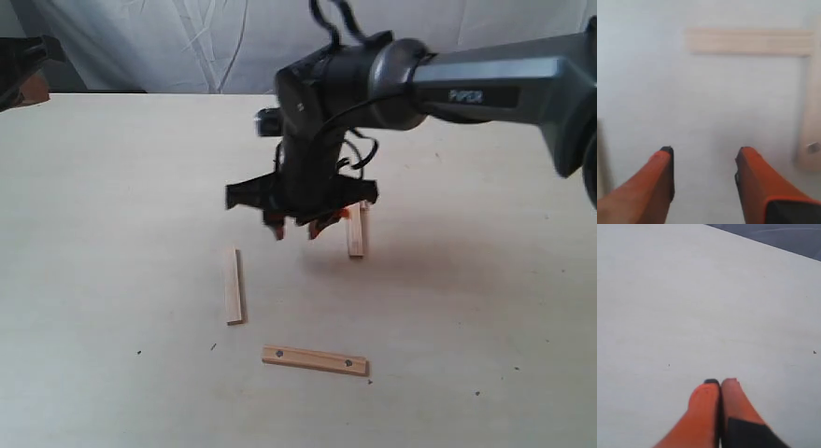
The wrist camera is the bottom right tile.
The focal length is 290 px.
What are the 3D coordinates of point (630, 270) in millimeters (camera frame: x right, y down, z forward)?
(-109, -92, 403)

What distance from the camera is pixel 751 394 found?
379 mm

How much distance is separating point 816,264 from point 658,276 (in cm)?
30.2

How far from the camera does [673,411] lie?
34.0 cm

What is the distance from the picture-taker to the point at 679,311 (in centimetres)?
39.9

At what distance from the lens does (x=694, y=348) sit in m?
0.381

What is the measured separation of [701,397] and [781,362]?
334 millimetres

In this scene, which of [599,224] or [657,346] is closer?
[657,346]

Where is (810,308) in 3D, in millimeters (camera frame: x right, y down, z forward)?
(170, -46, 479)

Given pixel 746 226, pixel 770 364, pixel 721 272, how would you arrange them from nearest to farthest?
pixel 770 364 → pixel 721 272 → pixel 746 226

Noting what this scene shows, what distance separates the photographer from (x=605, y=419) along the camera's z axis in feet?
1.035

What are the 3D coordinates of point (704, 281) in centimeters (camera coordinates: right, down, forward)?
(-0.6, -8.2, 43.5)

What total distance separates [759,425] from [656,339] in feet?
0.984

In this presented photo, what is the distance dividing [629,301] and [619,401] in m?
0.130

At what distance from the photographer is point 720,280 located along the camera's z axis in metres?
0.446

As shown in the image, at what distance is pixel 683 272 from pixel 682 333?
0.331ft

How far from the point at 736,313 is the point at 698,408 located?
344 mm

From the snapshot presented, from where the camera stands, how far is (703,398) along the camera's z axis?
3.86 inches

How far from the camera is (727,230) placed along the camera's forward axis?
0.682 meters

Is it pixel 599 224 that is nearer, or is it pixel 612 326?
pixel 612 326

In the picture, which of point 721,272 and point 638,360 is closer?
point 638,360

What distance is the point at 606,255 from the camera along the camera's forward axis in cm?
40.2

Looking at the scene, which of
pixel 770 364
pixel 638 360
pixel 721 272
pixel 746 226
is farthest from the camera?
pixel 746 226
